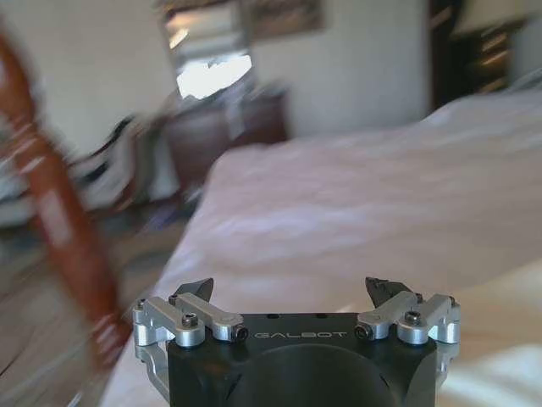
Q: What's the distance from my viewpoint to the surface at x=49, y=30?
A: ~3.09 meters
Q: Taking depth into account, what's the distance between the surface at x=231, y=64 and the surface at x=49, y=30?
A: ~1.71 meters
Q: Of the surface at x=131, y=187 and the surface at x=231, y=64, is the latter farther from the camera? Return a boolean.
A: true
